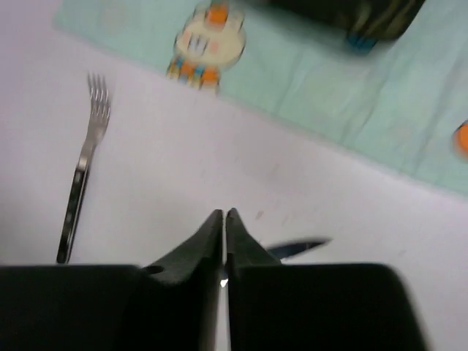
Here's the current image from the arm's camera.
With y pointing up, when moving the mouse from the fork at 99,98 to the dark handle at 77,193, is the vertical offset positive or negative?

negative

Splitting the image down the middle, would the left piece hold more or less of the fork at 99,98 than the right piece?

more

To slide the fork at 99,98 away from the centre of the photo, which side of it should you push on, left or right?

right

